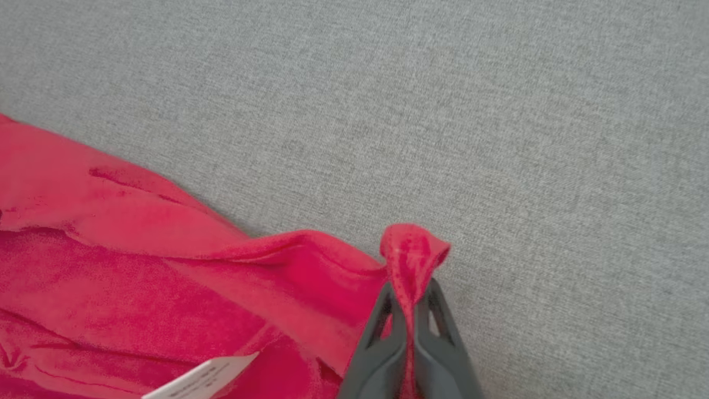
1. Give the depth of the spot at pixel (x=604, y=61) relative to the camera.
The spot at pixel (x=604, y=61) sits about 17.1 centimeters away.
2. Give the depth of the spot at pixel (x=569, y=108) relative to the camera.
The spot at pixel (x=569, y=108) sits about 16.5 centimeters away.
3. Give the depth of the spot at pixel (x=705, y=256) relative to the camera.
The spot at pixel (x=705, y=256) sits about 13.1 centimeters away.
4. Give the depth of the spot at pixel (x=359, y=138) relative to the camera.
The spot at pixel (x=359, y=138) sits about 18.2 centimeters away.
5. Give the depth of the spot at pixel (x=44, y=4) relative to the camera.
The spot at pixel (x=44, y=4) sits about 28.3 centimeters away.
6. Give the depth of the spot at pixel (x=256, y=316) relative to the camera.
The spot at pixel (x=256, y=316) sits about 15.7 centimeters away.
